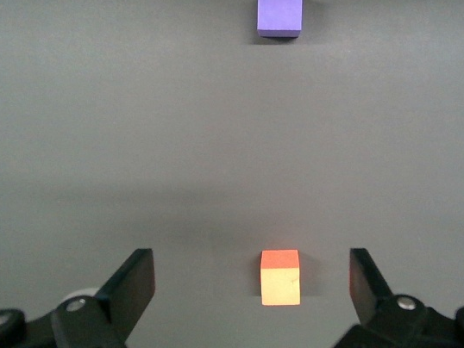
open gripper how much for the orange block seen at (279, 264)? (in centimeters) Roughly is fine. Number only.
=> 6
How long is the orange block seen at (279, 264) in actual size? (in centimeters) Roughly is fine. Number only.
=> 8
